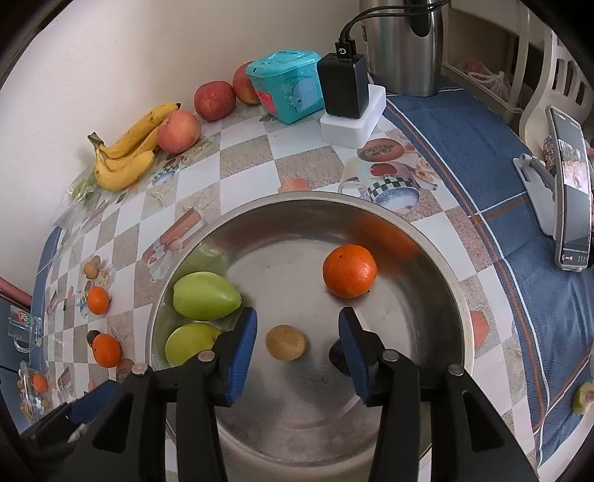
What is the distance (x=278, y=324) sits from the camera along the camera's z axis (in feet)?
0.54

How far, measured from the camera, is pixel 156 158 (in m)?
0.33

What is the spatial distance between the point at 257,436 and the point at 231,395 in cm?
11.1

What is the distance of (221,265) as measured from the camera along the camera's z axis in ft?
0.61

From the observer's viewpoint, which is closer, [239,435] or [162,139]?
[239,435]

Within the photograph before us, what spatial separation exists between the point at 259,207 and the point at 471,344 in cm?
17.5

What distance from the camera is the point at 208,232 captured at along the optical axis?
175mm

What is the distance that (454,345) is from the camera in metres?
0.10

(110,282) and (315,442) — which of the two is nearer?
(315,442)

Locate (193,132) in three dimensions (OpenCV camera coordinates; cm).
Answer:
(-15.4, -18.4, 28.0)

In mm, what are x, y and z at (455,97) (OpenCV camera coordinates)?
(257, -254, 231)

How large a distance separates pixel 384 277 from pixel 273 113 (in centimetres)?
25.2

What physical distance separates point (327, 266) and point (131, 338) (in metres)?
0.22

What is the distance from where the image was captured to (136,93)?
0.919 ft

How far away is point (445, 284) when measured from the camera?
117 millimetres

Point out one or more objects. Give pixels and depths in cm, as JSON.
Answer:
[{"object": "tabletop", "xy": [244, 148], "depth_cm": 25.9}, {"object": "small brown fruit", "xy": [286, 342], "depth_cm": 13.9}, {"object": "wide steel bowl", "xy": [438, 259], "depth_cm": 12.3}]

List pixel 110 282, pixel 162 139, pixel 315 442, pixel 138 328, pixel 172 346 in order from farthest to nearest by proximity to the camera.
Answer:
pixel 162 139 → pixel 110 282 → pixel 138 328 → pixel 172 346 → pixel 315 442

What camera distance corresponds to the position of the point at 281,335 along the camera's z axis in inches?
5.55
